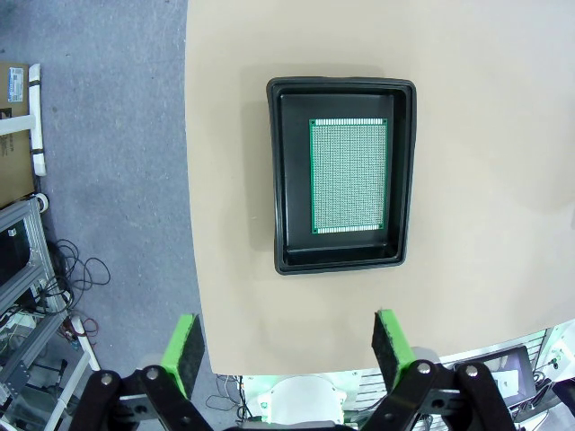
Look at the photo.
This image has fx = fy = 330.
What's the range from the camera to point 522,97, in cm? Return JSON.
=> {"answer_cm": 30.2}
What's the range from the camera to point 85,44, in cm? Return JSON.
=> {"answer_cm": 95.0}
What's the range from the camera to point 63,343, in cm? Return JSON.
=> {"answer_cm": 146.0}
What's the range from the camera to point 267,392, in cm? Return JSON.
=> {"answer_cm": 59.6}
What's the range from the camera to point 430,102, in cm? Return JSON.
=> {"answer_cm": 30.3}
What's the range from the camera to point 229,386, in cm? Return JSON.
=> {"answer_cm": 156.4}
